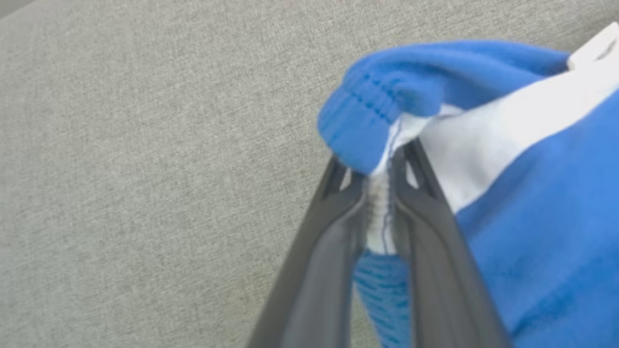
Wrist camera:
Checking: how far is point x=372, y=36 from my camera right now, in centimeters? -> 18.9 centimeters
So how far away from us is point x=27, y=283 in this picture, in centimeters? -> 23.0 centimeters
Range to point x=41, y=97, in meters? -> 0.244 meters
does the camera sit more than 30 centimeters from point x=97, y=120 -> no
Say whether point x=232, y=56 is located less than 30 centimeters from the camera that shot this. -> yes
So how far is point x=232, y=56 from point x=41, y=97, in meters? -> 0.117 meters
